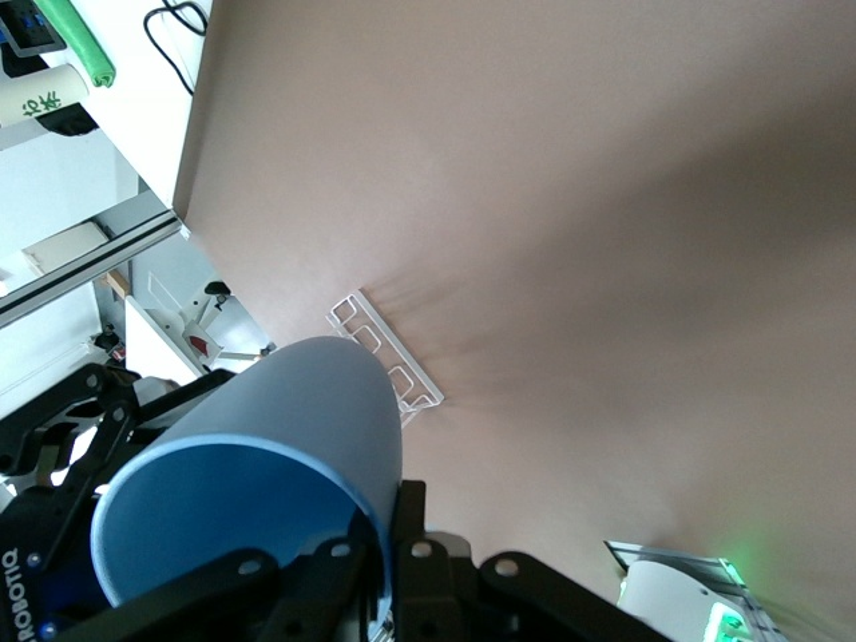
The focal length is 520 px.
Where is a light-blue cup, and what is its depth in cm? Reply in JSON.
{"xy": [269, 467], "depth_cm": 20.3}
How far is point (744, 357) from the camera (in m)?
0.475
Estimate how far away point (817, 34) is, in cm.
31.2
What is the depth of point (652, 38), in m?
0.369
